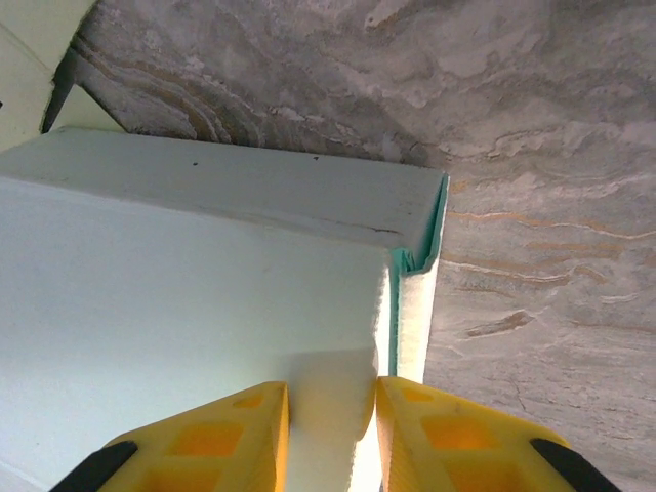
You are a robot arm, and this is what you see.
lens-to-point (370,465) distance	106 mm
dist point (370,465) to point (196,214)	79 mm
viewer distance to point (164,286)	102 mm
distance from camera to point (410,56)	95 mm
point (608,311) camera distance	116 mm
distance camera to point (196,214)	96 mm
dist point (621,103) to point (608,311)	62 mm
